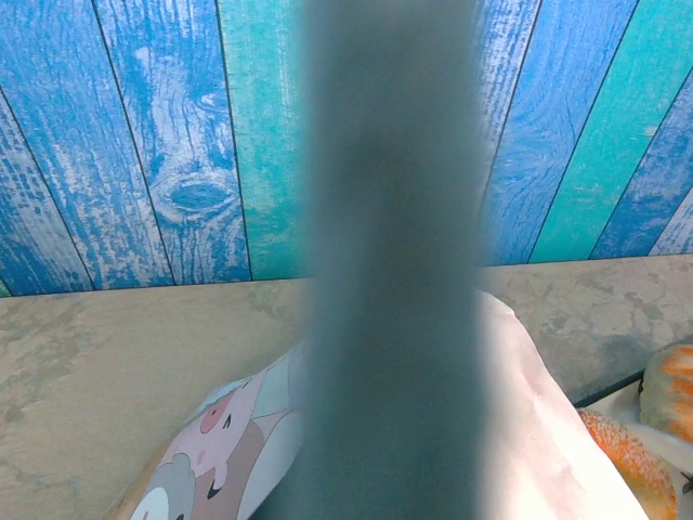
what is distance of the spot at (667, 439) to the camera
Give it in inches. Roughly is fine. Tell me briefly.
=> The spot at (667, 439) lies at roughly 14 inches from the camera.
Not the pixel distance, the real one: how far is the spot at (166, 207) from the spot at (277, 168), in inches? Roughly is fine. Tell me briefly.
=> The Euclidean distance from the spot at (166, 207) to the spot at (277, 168) measures 5 inches.
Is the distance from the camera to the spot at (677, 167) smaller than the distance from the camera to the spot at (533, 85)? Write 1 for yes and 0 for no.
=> 0
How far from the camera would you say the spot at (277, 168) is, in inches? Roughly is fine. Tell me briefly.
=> The distance between the lens and the spot at (277, 168) is 18 inches.
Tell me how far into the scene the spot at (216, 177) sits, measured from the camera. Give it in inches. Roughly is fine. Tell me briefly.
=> The spot at (216, 177) sits 18 inches from the camera.
